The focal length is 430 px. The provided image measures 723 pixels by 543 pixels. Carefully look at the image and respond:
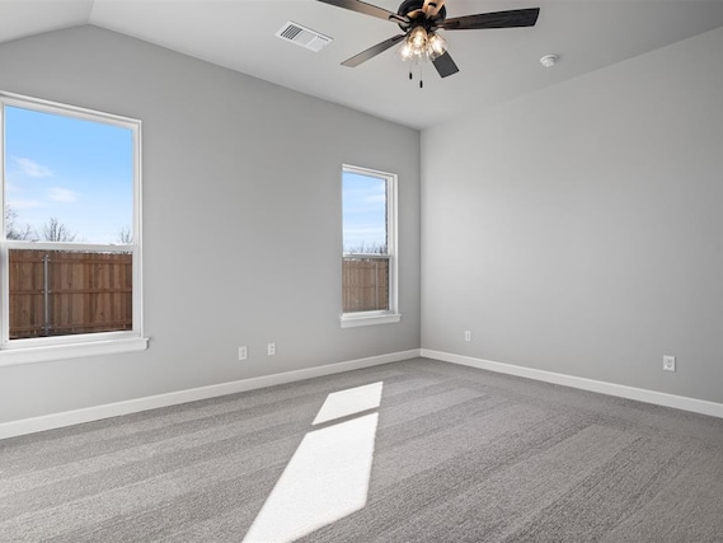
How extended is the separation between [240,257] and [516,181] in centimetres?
297

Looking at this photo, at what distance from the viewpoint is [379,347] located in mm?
5205

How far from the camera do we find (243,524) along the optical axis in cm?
193

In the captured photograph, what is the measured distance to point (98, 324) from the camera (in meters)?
3.39

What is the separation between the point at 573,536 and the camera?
1.83 m

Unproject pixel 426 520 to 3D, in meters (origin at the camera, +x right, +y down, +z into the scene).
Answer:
(0.29, 1.12, 1.94)

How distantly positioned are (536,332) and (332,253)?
231 cm

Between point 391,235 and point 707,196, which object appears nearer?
point 707,196

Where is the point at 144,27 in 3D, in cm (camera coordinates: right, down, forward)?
(-164, -185, 329)

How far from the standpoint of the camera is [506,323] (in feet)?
15.5

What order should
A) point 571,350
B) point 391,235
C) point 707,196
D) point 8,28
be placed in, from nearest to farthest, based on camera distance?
point 8,28 → point 707,196 → point 571,350 → point 391,235

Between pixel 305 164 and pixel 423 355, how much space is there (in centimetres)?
284

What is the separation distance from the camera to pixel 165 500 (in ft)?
7.03

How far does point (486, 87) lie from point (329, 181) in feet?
6.08

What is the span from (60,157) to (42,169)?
153 mm

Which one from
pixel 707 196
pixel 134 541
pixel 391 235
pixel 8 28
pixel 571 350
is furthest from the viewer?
pixel 391 235

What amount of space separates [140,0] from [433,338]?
14.6ft

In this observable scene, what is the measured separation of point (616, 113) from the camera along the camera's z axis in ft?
12.6

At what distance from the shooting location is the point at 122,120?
3428 mm

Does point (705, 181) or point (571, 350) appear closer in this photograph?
point (705, 181)

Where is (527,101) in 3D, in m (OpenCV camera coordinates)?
(1.74, -1.77, 4.48)

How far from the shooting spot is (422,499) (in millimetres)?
2127

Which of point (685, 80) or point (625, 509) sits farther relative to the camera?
point (685, 80)
